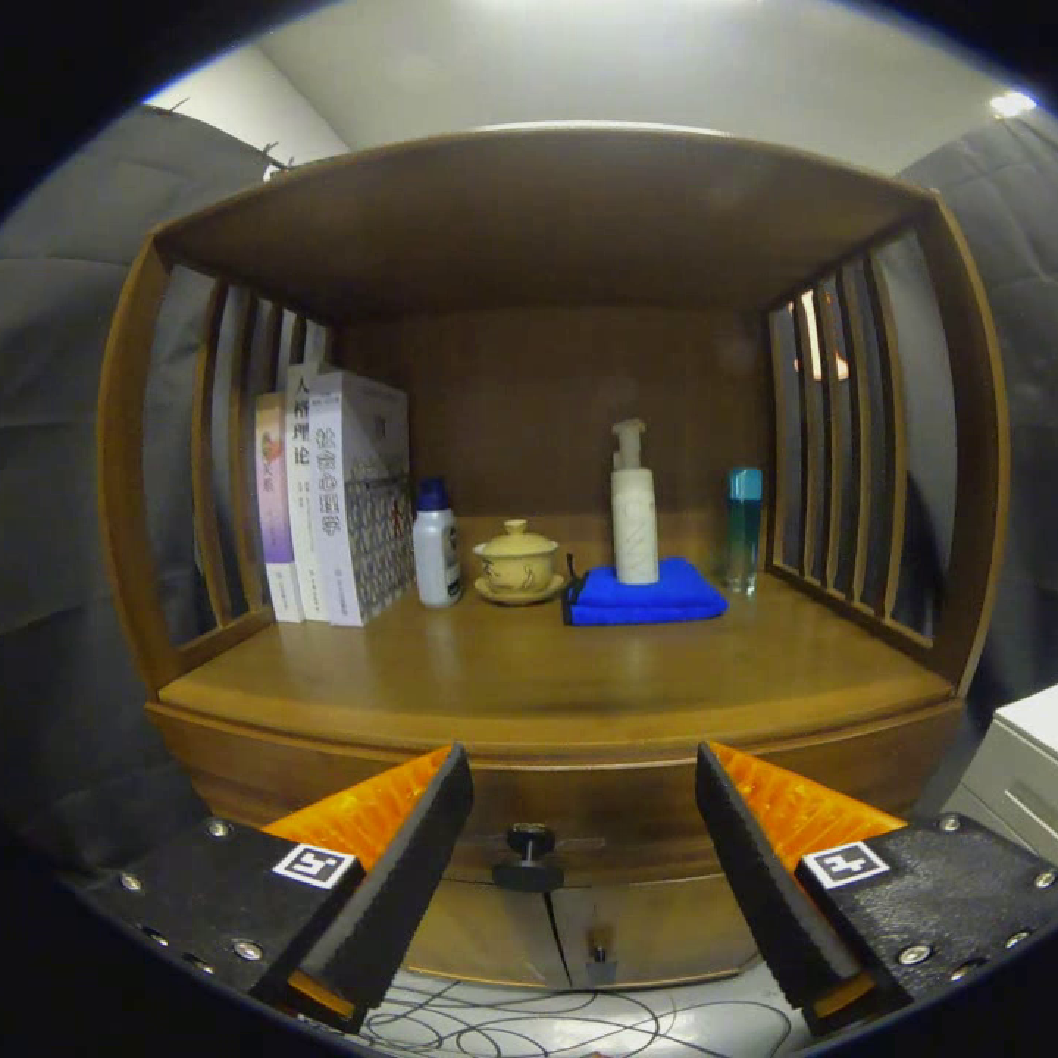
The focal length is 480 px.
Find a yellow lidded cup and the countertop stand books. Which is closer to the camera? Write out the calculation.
Yellow lidded cup: at (516, 562), depth ≈ 42.4 cm
Countertop stand books: at (335, 501), depth ≈ 35.9 cm
Compare the depths: 35.9 < 42.4
Closer: countertop stand books
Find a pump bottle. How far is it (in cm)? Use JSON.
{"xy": [634, 515], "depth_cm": 45.8}
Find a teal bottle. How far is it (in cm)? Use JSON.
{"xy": [745, 529], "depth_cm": 45.9}
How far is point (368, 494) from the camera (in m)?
0.407
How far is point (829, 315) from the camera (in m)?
0.350
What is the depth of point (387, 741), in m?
0.220
